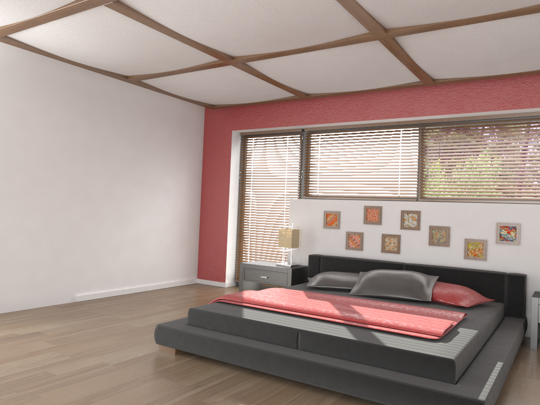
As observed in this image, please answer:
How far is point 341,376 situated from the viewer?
8.42 feet

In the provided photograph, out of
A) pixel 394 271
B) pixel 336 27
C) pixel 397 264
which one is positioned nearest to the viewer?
pixel 336 27

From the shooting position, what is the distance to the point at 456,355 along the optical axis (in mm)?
2487

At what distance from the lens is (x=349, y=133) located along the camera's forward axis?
5.57 metres

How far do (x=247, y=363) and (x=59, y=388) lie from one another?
1078 mm

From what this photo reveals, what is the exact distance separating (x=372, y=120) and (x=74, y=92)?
3.20 m

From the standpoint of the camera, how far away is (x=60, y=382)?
2687mm

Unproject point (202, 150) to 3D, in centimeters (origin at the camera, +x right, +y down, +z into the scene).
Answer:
(-95, -73, 654)

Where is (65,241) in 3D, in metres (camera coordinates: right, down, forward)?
(-2.10, 0.40, 4.81)

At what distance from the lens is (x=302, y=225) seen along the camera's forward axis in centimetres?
553

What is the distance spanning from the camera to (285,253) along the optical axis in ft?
17.7

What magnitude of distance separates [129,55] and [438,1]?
2.51 metres

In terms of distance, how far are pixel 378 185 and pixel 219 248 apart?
2291 millimetres

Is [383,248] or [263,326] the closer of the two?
[263,326]

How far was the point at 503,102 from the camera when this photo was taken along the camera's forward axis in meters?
4.51

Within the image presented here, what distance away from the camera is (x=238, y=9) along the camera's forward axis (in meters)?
3.02

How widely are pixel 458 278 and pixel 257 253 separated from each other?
8.85 ft

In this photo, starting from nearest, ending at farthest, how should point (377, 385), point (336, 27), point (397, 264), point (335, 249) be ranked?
point (377, 385) < point (336, 27) < point (397, 264) < point (335, 249)

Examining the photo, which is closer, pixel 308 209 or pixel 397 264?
pixel 397 264

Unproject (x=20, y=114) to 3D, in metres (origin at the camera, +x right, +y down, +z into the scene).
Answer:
(-2.34, -0.82, 4.39)

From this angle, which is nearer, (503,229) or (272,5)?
(272,5)

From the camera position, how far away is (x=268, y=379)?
9.45 ft

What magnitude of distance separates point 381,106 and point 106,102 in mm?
3042
